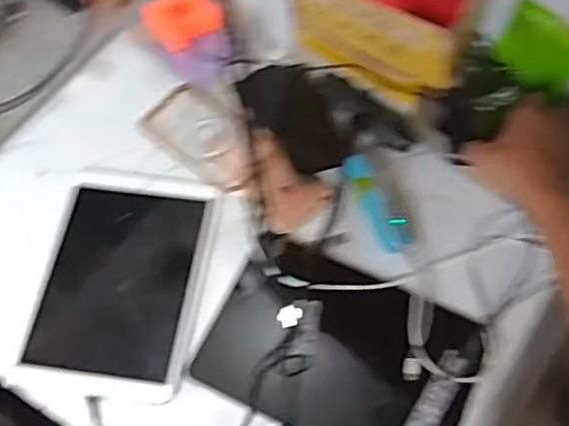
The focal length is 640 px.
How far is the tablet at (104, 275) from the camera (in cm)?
70.6
